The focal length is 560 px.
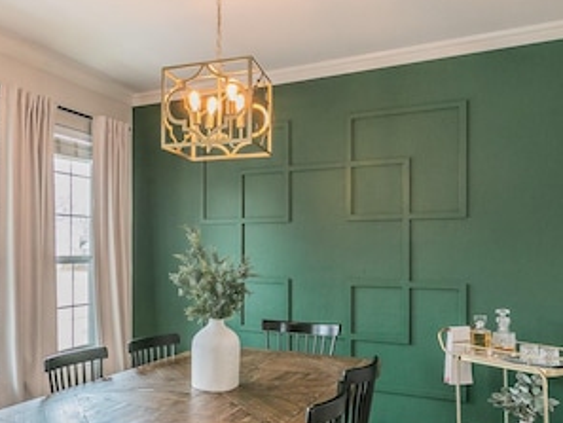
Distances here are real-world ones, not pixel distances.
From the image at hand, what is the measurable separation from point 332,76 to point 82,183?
7.08 ft

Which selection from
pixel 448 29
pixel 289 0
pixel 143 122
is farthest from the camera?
pixel 143 122

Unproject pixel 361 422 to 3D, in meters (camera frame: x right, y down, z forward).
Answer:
(0.31, 0.88, 2.41)

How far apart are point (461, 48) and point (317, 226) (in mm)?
1548

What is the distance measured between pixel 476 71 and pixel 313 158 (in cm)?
122

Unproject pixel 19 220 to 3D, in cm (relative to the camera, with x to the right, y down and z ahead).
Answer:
(-175, 6, 349)

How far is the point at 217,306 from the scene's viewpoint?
242 centimetres

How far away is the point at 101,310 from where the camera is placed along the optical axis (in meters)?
4.36

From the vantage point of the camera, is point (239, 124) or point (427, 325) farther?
point (427, 325)

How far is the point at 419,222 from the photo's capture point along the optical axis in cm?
423

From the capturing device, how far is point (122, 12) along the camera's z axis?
10.9ft

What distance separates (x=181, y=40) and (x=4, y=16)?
117 cm

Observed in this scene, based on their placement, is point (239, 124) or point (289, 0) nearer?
point (239, 124)

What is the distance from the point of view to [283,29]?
3755mm

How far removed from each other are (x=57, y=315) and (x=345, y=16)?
2.87 meters

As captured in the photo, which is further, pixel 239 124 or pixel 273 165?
pixel 273 165

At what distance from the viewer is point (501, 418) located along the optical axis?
156 inches

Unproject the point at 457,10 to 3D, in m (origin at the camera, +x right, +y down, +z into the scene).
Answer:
(0.99, -1.18, 3.67)

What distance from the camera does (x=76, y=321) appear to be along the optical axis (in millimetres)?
4277

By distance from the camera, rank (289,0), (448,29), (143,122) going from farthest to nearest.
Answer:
(143,122) > (448,29) > (289,0)

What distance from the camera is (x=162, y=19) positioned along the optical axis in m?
3.47

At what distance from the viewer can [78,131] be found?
4310 mm

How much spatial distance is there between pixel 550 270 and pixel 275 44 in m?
2.31
